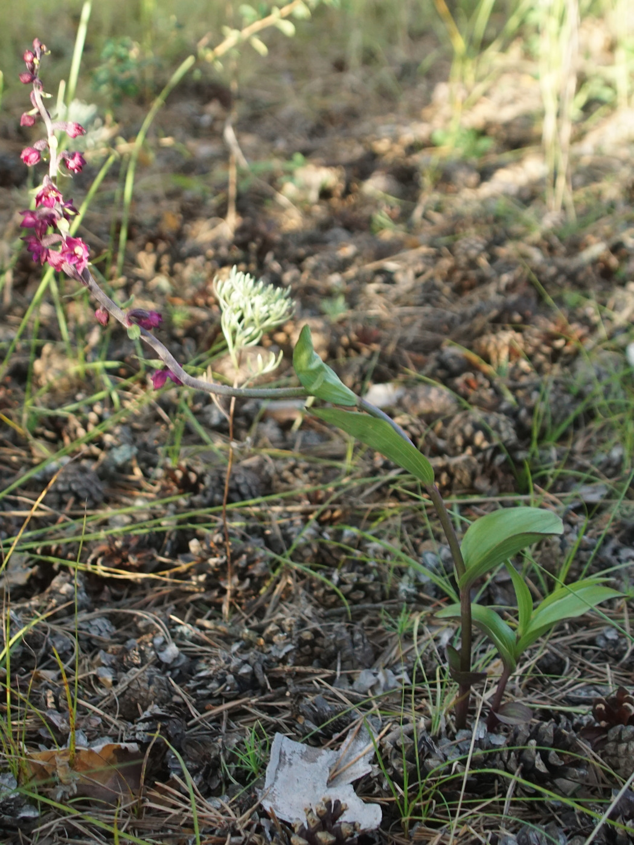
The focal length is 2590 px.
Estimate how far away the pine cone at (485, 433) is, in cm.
125.9
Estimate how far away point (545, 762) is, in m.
1.079
